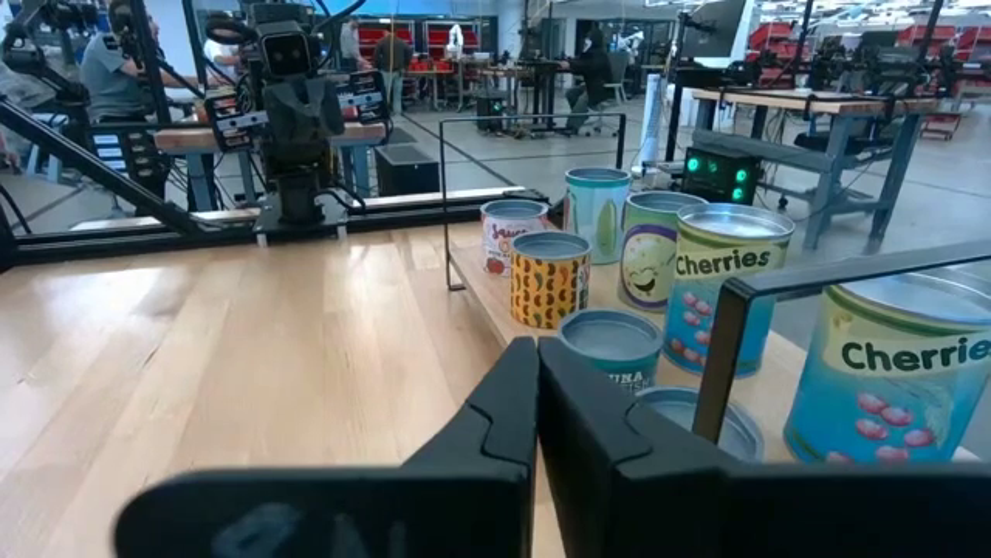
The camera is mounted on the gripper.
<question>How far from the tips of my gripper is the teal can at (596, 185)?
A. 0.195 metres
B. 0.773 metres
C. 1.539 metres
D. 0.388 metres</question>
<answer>D</answer>
